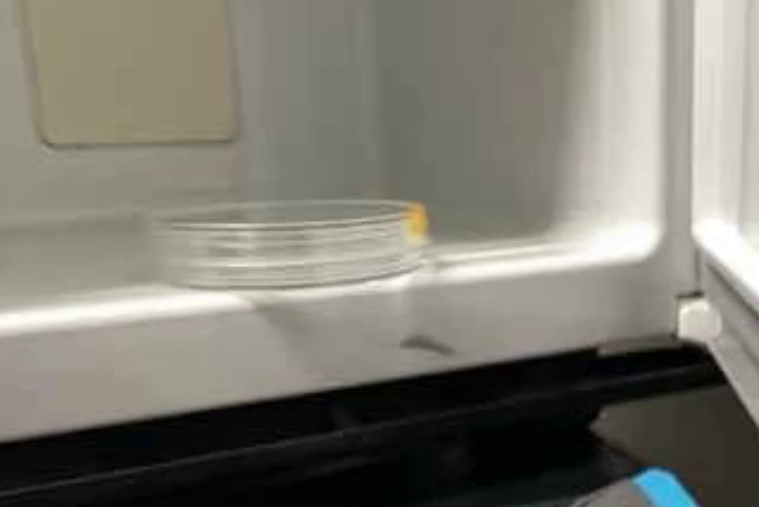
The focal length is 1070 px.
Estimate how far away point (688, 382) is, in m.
0.398
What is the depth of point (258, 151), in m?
0.585
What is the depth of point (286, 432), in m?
0.346
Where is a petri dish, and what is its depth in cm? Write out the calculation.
Location: (262, 241)
Edge pixels: (155, 243), (427, 243)
Size in the image = 427 - 155 = 272 px
True size ≈ 8.8 cm
Distance from the camera = focal length * true size / size in the image = 1070 * 8.8 / 272 = 34.6 cm
